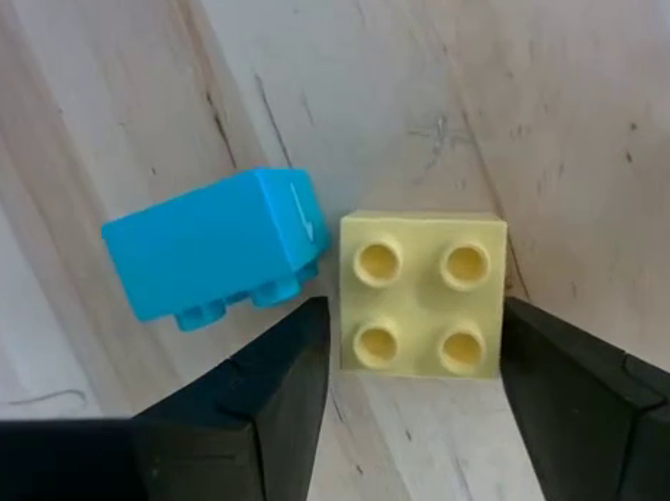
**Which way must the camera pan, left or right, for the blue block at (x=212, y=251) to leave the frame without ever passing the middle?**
right

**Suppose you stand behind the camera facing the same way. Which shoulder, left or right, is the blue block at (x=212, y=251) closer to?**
left

